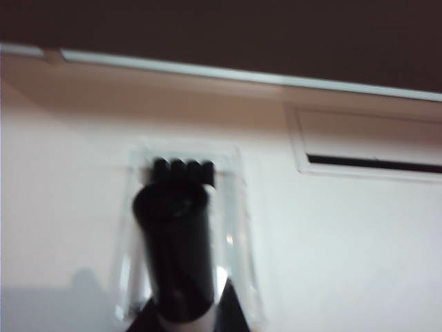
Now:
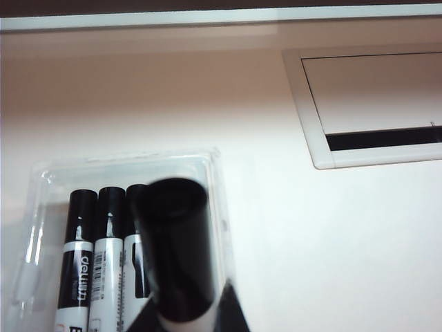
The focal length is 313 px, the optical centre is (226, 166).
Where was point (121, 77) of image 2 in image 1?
[180, 102]
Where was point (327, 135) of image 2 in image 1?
[307, 154]
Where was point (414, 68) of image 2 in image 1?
[368, 124]
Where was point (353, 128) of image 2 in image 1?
[325, 153]
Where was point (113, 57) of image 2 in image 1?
[175, 90]
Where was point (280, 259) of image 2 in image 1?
[271, 216]
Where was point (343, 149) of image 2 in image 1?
[317, 163]
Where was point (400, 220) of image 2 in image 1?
[348, 207]
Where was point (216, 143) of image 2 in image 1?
[237, 148]
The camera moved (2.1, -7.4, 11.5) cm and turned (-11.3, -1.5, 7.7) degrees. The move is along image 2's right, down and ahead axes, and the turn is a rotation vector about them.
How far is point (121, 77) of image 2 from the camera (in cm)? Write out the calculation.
In image 1: (180, 102)
Lens distortion: small
Without the rotation = (180, 102) rotated by (11.3, 1.5, -7.7) degrees = (173, 41)
Disparity in x = 173 - 121 = 52 px
Pixels from centre = 173 - 226 = -53 px
Depth = (focal length × move right - pixels from centre × move ahead) / disparity = (313 × 2.1 - (-53) × 11.5) / 52 = (657.3 - (-609.5)) / 52 = 1266.8 / 52 = 24.4 cm
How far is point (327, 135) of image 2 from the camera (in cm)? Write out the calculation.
In image 1: (307, 154)
Lens distortion: small
Without the rotation = (307, 154) rotated by (11.3, 1.5, -7.7) degrees = (312, 79)
Disparity in y = 79 - 135 = -56 px
Pixels from centre = 79 - 166 = -87 px
Depth = (focal length × move down - pixels from centre × move ahead) / disparity = (313 × (-7.4) - (-87) × 11.5) / (-56) = (-2316.2 - (-1000.5)) / (-56) = -1315.7 / (-56) = 23.5 cm
